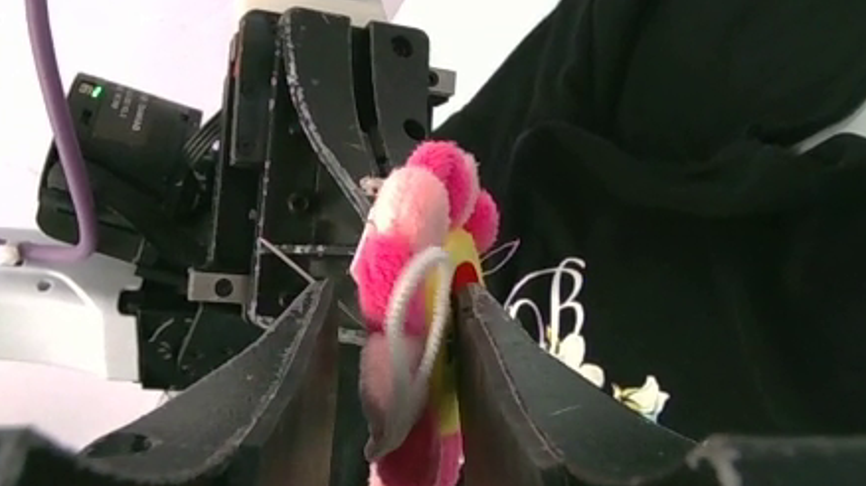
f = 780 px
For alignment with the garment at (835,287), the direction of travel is right.
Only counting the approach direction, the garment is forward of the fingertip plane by 53mm.
